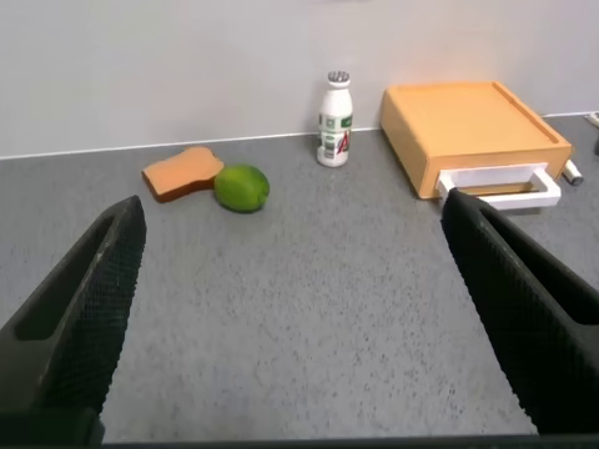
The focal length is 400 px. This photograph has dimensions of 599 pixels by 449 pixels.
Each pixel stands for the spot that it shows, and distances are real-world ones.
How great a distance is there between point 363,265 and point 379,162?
0.225m

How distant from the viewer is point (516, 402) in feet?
1.296

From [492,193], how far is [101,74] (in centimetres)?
61.7

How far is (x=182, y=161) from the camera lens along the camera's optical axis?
2.078ft

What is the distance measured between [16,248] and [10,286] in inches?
2.71

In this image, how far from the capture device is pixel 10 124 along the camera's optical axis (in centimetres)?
63.6

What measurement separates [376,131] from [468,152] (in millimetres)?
215

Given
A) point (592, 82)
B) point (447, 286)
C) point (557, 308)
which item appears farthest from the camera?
point (592, 82)

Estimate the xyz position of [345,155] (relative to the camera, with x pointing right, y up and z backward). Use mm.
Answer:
(71, 110, -648)

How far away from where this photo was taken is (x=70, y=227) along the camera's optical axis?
548mm

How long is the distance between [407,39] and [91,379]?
68.8 centimetres

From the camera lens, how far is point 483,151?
55.8cm

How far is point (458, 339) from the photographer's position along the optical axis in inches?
17.33

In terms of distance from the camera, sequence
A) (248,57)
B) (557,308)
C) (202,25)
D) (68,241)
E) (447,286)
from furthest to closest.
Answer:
(248,57) → (202,25) → (68,241) → (447,286) → (557,308)

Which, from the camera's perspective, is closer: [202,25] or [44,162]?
[202,25]

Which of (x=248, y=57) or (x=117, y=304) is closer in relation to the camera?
(x=117, y=304)

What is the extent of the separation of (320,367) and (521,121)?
47.3cm

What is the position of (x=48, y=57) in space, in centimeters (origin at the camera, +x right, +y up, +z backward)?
(-38.5, 25.6, -58.0)

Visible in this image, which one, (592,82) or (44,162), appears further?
(592,82)

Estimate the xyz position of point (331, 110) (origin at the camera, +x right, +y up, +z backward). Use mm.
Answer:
(45, 166, -594)

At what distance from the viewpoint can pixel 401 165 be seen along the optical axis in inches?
26.19

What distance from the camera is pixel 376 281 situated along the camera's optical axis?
495 millimetres

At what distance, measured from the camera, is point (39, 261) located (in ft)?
1.647
